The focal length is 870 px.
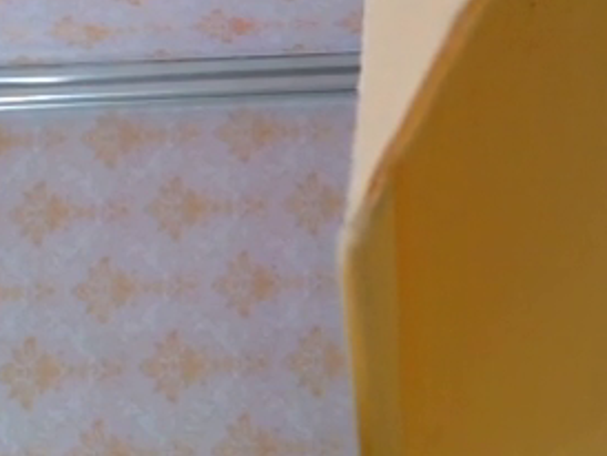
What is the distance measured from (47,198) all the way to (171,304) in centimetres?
15.4

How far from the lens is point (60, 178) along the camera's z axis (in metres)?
0.822

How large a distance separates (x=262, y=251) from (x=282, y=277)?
3.0 centimetres

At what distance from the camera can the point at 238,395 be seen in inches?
29.92

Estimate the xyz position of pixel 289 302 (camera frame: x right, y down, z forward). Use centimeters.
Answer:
(-1.1, 6.5, 77.6)

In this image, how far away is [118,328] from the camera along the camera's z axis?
78.4 centimetres

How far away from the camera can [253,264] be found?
0.788 metres

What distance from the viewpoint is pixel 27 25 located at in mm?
745

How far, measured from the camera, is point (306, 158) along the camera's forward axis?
80.7 cm

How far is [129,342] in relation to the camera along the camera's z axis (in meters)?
0.780

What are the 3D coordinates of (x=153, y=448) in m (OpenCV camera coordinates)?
(-0.123, 0.184, 0.755)

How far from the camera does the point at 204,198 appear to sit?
80.6cm

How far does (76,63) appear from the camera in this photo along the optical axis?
0.816 metres

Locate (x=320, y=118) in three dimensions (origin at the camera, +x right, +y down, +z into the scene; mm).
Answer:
(17, -104, 815)
